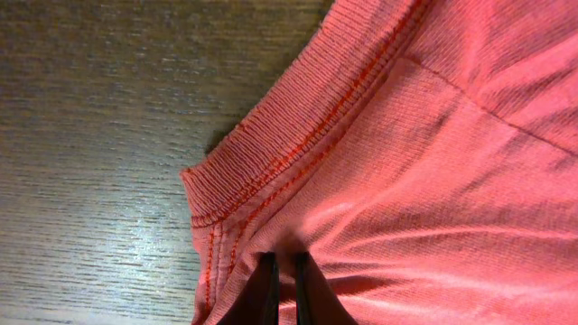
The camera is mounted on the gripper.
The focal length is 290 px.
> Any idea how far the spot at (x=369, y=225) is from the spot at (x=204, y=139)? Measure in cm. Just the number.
5.6
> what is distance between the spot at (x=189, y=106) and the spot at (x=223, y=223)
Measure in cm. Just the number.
3.8
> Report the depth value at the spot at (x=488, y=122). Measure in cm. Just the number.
7.6
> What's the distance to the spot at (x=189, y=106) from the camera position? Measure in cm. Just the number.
8.3
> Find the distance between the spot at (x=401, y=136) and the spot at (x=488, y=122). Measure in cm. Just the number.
2.3
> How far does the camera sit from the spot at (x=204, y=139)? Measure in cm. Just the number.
8.6
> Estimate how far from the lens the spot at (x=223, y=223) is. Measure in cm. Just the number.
9.4
